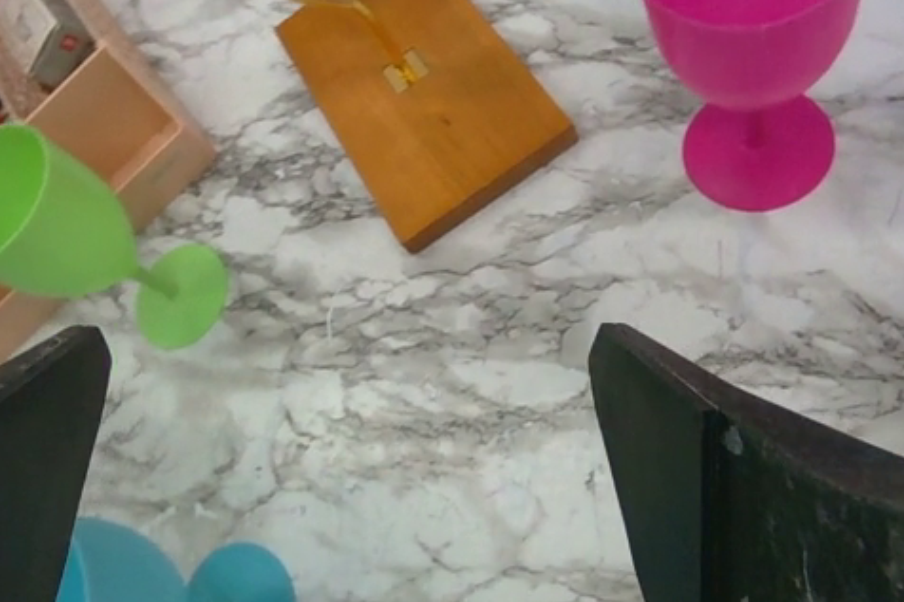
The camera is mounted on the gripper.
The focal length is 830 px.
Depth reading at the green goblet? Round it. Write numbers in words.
sixteen inches

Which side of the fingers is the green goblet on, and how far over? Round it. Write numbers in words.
seven inches left

